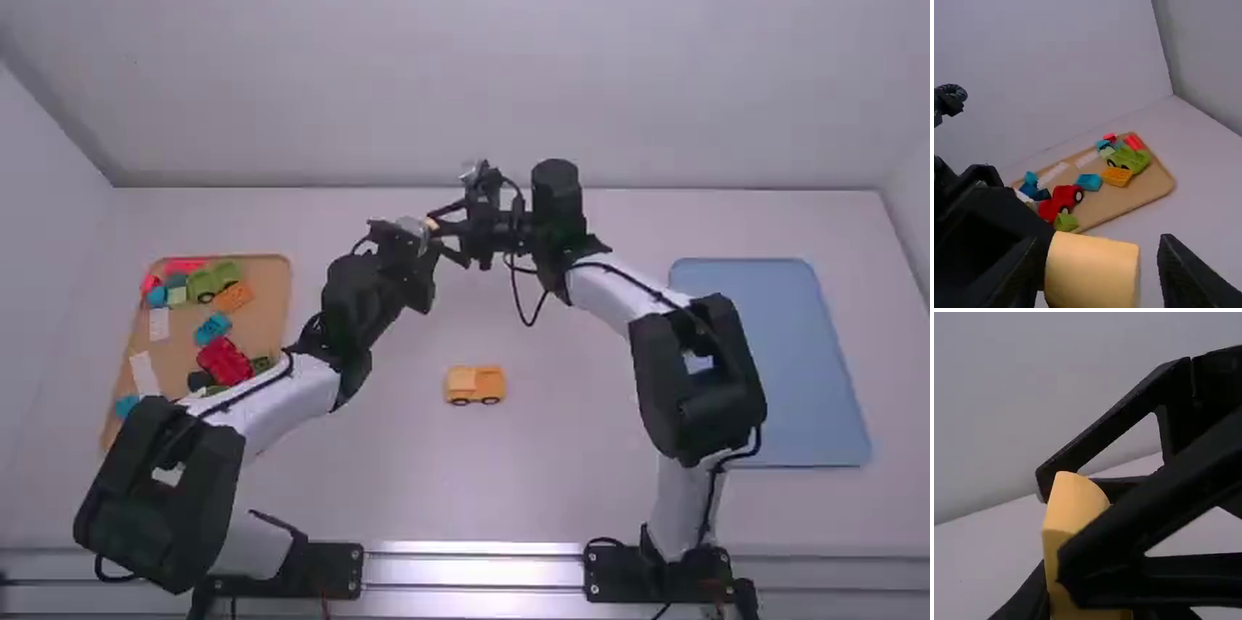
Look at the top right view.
What forward advance puts the fingertips level with the orange block near [1116, 176] in mm? -> 375
How far does the hand need to go straight ahead to be even with the blue block near [1089, 182] in mm? -> 383
How far off is the pale yellow block near [1091, 273] from the hand's fingertips in mm? -> 15
How far is the blue block near [1089, 182] displaced sideways from the gripper fingers in mm? -> 21 left
The orange block near [1116, 176] sideways from the fingers: how far in mm? -> 34 right
